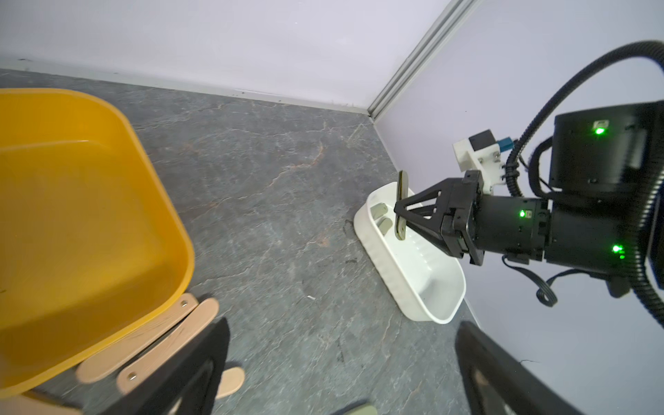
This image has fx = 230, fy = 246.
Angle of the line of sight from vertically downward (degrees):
43
